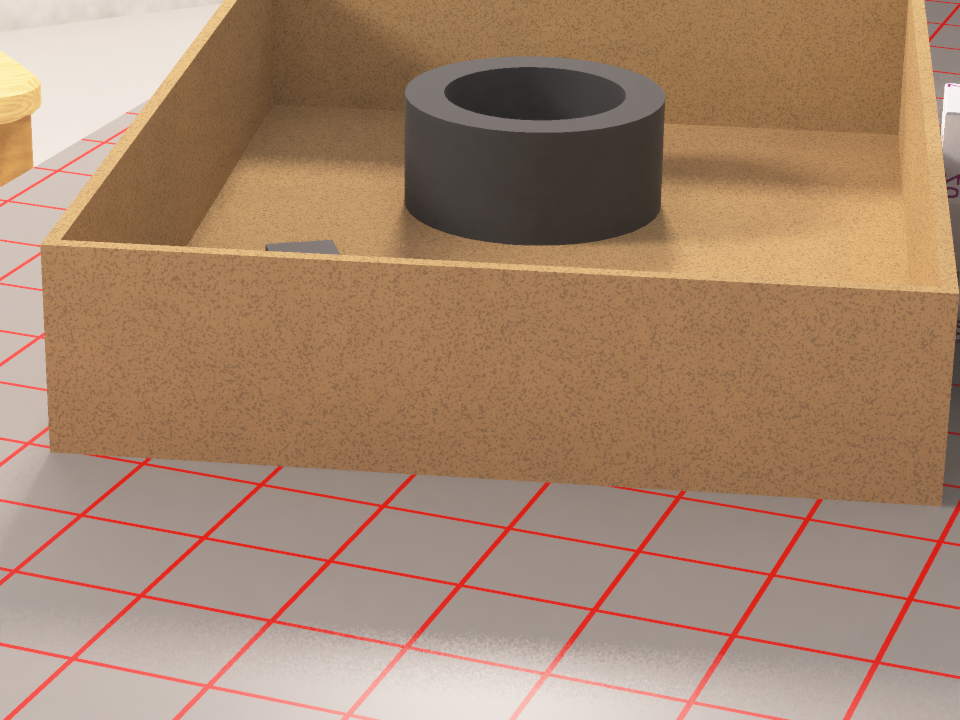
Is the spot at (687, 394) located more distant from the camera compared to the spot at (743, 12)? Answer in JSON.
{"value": false}
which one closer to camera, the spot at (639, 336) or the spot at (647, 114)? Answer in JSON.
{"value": "spot at (639, 336)"}
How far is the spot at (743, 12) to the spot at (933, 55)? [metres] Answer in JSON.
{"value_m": 0.18}
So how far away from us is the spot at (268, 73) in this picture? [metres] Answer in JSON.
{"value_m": 1.31}
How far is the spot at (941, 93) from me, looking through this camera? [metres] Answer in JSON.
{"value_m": 1.37}
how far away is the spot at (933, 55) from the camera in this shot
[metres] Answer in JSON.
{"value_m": 1.44}
